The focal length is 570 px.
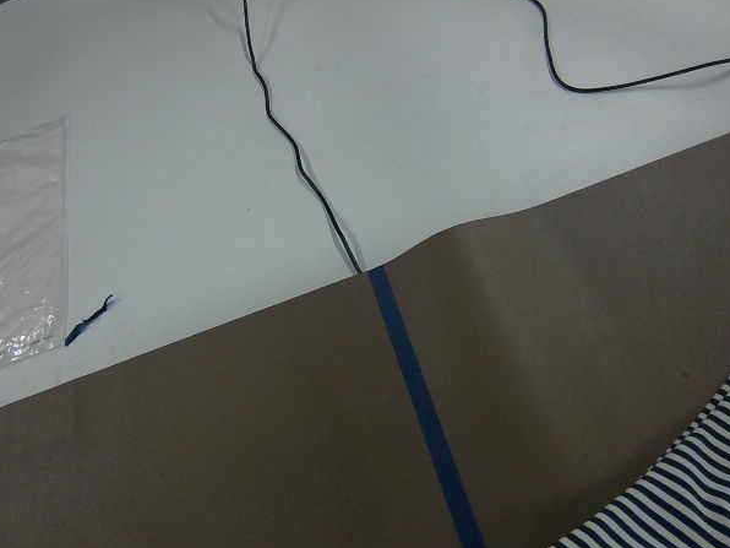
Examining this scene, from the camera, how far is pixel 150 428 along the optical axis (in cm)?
31.9

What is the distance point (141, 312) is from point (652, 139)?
44.6cm

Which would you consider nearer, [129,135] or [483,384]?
[483,384]

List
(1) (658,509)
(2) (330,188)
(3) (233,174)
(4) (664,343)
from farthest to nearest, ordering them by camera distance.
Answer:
(3) (233,174) → (2) (330,188) → (4) (664,343) → (1) (658,509)

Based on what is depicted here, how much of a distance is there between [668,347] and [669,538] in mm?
90

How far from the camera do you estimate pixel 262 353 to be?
0.324 metres

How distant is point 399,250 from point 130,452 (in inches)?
9.56

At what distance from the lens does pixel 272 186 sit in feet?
1.716

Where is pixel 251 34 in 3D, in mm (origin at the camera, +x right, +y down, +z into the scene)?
(-127, -267, 637)

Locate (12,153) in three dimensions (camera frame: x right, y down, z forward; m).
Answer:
(-0.390, -0.133, 0.633)

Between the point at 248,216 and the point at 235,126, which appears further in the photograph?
the point at 235,126

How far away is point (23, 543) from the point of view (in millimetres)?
304

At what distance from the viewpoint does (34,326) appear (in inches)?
19.97

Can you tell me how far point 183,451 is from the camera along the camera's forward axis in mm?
308

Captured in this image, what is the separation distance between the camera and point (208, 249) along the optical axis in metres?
0.505

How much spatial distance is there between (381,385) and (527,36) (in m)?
0.402

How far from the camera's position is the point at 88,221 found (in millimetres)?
556

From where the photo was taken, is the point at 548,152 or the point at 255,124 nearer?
the point at 548,152

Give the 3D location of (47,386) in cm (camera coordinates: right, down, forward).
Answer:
(-26.3, 9.3, 47.5)

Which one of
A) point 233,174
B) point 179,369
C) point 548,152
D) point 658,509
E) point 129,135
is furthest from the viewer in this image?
point 129,135

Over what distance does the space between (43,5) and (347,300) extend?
28.45 inches

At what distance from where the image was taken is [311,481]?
284 mm

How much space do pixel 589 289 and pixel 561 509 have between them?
110 mm
